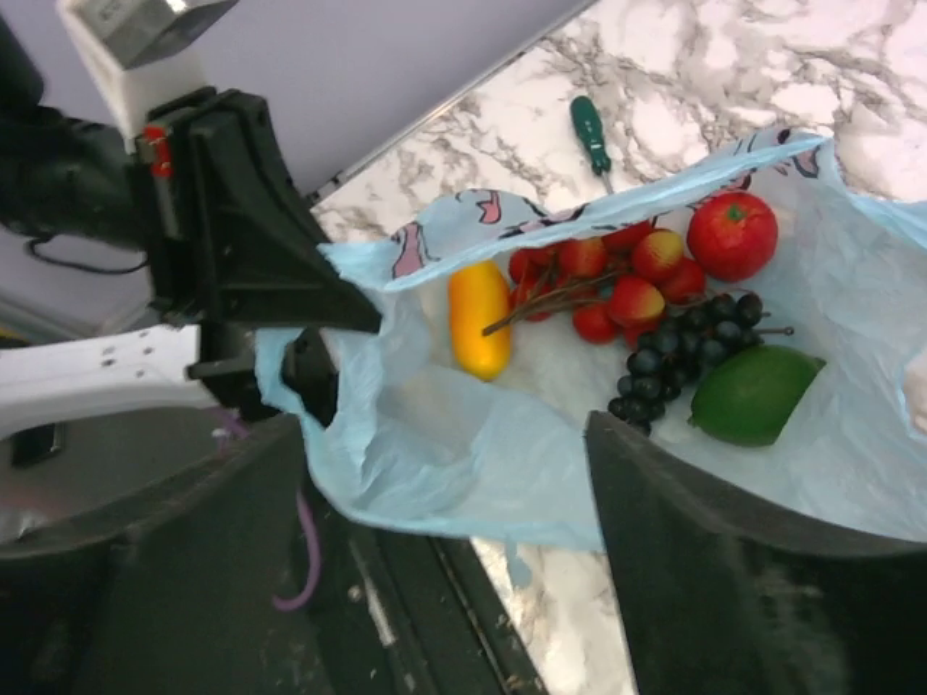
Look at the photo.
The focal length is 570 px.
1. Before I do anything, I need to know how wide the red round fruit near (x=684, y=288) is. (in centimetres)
3.5 cm
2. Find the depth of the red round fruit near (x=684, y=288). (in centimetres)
42.7 cm
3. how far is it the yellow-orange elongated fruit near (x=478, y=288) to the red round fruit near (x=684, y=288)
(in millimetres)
161 mm
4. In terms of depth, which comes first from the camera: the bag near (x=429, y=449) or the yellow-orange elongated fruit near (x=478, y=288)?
the bag
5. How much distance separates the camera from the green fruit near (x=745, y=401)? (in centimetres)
36.8 cm
